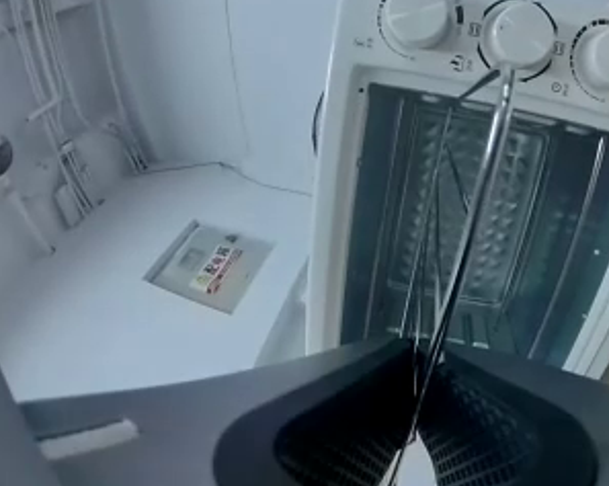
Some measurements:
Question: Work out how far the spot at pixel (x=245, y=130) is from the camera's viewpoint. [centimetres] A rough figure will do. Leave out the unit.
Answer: 184

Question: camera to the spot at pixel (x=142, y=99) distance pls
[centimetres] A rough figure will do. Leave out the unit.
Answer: 203

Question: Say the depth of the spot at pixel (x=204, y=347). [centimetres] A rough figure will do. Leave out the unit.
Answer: 134

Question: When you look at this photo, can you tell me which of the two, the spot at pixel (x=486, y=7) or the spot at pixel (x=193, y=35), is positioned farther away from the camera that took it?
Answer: spot at pixel (x=193, y=35)

